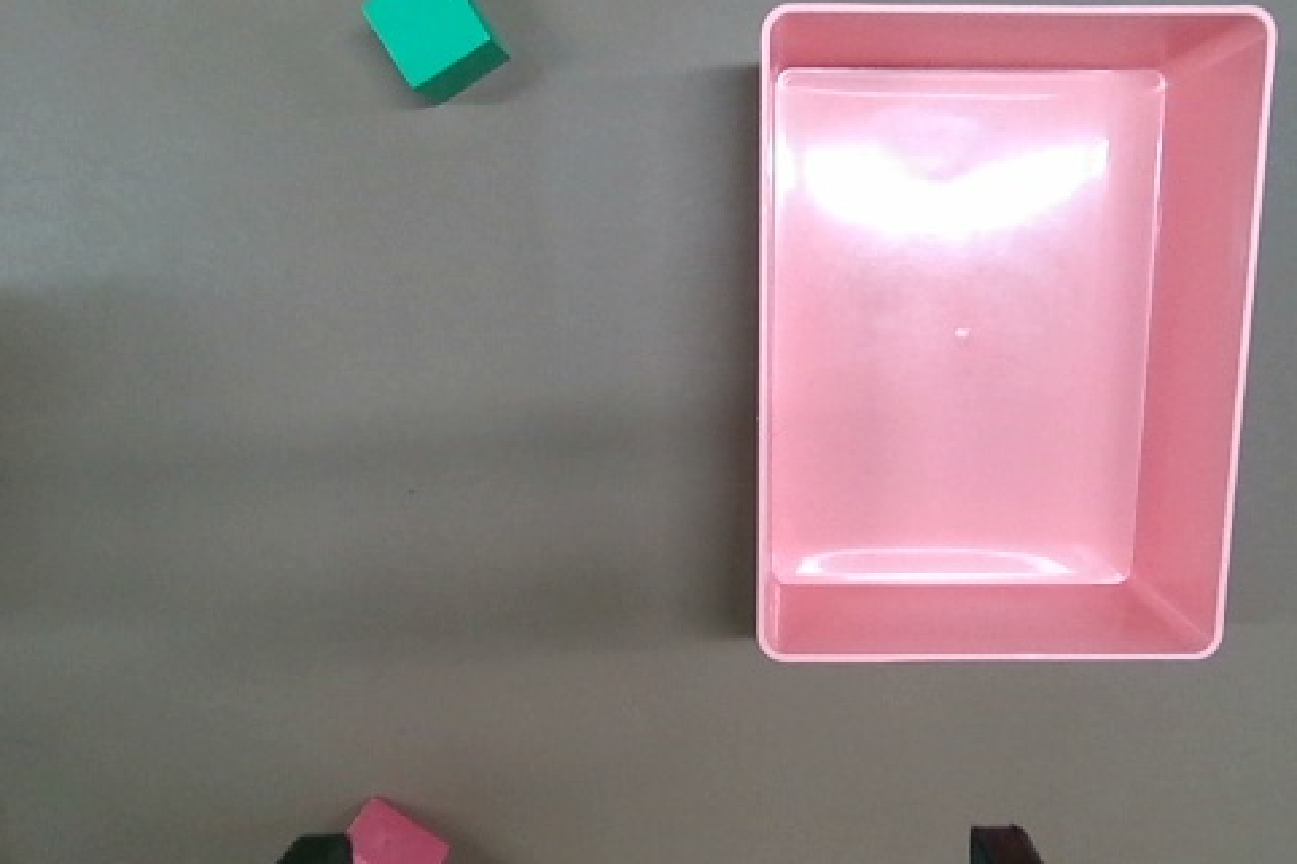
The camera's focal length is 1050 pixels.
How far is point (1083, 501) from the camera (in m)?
0.622
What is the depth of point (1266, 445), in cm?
61.5
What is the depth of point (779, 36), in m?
0.510
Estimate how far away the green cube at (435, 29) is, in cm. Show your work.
Actual size ~ 4.9 cm
Opposite edges: (393, 57), (475, 5)
Size in the image = sqrt((475 - 393)**2 + (57 - 5)**2) = 97 px
Distance = focal length * actual size / size in the image = 1050 * 4.9 / 97 = 53.0 cm
